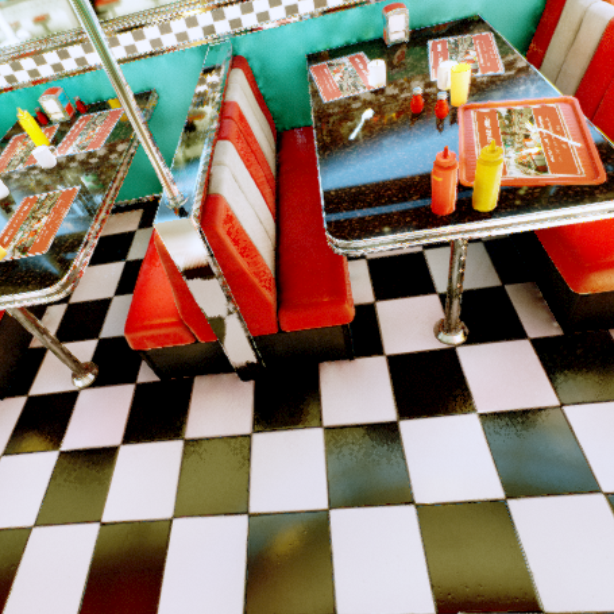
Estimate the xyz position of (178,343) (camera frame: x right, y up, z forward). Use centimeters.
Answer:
(-62, -16, 205)

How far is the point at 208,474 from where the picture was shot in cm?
200

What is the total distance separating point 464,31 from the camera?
89.8 inches

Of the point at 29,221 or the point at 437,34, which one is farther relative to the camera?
the point at 437,34

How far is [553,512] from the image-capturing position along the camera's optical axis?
172cm

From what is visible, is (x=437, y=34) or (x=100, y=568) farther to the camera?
(x=437, y=34)

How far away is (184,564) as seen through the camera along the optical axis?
5.91ft

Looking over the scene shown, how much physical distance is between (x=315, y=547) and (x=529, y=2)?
9.76ft

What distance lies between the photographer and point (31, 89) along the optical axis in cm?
255

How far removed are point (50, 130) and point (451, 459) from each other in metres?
2.84

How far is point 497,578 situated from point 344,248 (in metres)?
1.24

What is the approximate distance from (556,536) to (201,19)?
9.63ft

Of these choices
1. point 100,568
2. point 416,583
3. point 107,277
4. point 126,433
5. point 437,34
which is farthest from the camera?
point 107,277

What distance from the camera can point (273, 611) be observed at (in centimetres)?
167

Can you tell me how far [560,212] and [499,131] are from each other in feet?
1.56

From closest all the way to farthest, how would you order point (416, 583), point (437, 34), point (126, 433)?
point (416, 583) < point (126, 433) < point (437, 34)

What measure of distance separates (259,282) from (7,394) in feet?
5.87

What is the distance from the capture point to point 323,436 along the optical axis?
202 centimetres

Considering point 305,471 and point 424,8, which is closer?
point 305,471

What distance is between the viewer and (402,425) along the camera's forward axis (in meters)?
1.99

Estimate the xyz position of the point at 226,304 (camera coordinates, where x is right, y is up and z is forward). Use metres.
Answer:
(-0.34, 0.02, 1.75)

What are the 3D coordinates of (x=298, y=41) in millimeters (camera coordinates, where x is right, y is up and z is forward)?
(-52, 1607, 2439)

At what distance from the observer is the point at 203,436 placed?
2109 mm
